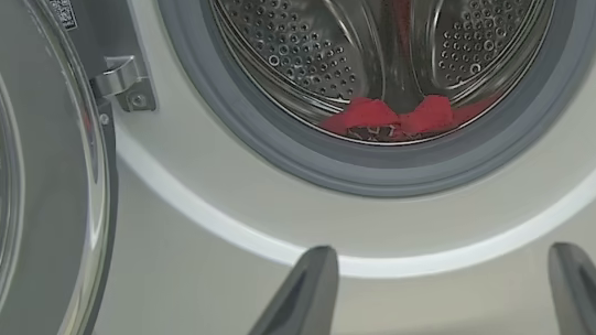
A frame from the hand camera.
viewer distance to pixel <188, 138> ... 445 mm
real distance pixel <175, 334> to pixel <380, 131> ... 278 mm
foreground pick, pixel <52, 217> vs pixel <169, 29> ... Pixel <52, 217>
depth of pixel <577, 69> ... 387 mm
